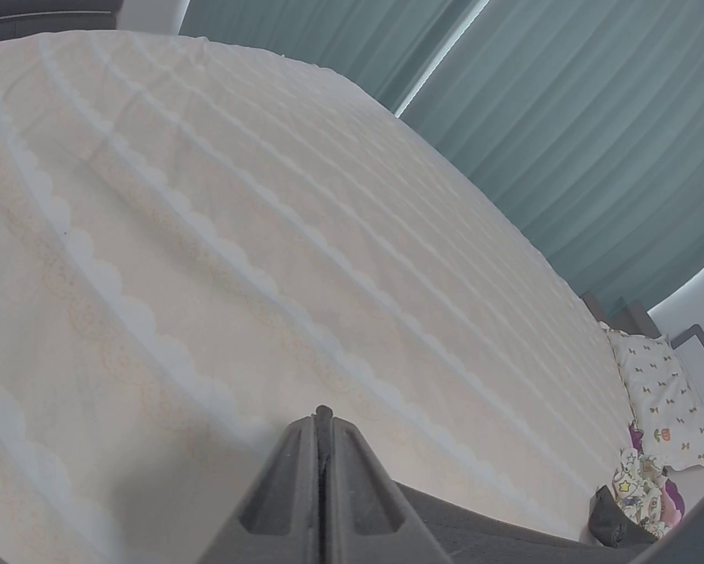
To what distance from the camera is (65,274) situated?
0.102 m

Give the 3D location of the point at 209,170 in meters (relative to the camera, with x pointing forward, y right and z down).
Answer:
(0.212, -0.119, -0.095)

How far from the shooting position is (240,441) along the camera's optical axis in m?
0.117

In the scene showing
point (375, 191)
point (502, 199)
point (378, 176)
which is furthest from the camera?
point (502, 199)

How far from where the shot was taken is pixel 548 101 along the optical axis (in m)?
0.989

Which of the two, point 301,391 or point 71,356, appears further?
point 301,391

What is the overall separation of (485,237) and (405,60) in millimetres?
1041

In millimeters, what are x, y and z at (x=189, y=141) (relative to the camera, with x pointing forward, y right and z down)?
(219, -148, -131)

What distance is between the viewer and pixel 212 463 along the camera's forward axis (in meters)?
0.103

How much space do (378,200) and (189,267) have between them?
26.9cm

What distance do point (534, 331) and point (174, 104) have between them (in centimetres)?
61.1

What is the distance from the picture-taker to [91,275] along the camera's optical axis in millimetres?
112

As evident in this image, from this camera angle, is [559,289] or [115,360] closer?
[115,360]

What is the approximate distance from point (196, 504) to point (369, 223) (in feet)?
0.932

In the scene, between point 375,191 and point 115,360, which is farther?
point 375,191

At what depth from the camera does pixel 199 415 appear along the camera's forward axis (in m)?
0.112

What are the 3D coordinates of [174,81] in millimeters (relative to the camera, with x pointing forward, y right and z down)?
(271, -221, -258)

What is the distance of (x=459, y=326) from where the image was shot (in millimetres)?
294

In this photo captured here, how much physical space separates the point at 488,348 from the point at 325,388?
225 mm

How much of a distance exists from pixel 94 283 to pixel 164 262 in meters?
0.042

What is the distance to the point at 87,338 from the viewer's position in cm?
9.7

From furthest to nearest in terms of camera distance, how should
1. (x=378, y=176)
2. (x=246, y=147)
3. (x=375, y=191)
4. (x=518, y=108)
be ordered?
(x=518, y=108) → (x=378, y=176) → (x=375, y=191) → (x=246, y=147)

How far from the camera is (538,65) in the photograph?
92.2 centimetres
